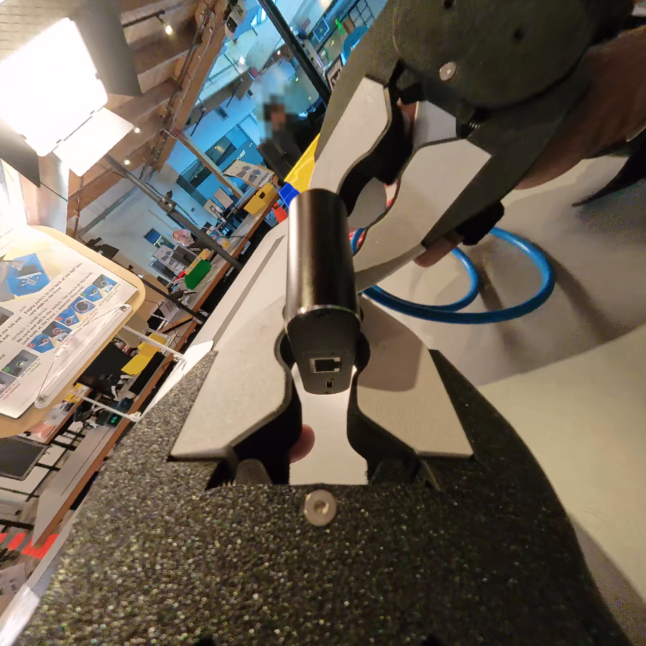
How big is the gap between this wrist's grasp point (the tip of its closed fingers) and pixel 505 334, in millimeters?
114

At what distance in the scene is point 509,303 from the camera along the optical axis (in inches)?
6.85

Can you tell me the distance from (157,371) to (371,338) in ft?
5.80

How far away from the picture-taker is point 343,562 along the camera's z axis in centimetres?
4.3

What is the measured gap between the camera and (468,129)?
112mm

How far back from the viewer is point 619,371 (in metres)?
0.12

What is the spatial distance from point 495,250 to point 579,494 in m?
0.16

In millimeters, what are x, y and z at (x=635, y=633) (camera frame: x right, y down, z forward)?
(94, 94, 82)

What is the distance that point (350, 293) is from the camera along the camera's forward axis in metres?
0.07

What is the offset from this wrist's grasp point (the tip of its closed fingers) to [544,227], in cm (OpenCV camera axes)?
(15.6, -5.7, 4.6)

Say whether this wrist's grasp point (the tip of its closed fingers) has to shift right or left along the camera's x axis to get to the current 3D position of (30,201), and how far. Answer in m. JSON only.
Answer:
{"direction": "left", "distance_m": 4.260}

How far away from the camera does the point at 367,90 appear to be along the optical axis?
120 mm

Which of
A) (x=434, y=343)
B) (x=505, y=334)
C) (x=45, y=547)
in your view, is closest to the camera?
(x=505, y=334)

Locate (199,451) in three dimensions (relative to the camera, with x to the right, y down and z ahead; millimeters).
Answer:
(-29, 30, 63)

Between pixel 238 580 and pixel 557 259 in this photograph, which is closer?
pixel 238 580

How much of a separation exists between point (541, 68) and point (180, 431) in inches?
6.30

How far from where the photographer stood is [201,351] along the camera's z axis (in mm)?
568

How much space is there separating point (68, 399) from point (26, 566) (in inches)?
63.94

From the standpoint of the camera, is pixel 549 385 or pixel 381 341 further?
pixel 549 385

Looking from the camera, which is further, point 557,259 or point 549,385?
point 557,259

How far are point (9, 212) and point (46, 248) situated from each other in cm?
463.8

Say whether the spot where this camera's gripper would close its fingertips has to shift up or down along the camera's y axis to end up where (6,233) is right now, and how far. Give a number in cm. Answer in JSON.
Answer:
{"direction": "up", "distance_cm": 15.2}

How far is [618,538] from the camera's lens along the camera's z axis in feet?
0.31

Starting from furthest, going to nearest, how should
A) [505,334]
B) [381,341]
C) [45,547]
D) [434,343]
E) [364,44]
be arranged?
[45,547], [434,343], [505,334], [364,44], [381,341]

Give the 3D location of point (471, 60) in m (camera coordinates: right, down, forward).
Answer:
(0.055, -0.098, 0.101)

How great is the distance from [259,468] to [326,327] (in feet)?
0.12

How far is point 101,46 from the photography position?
52.3 cm
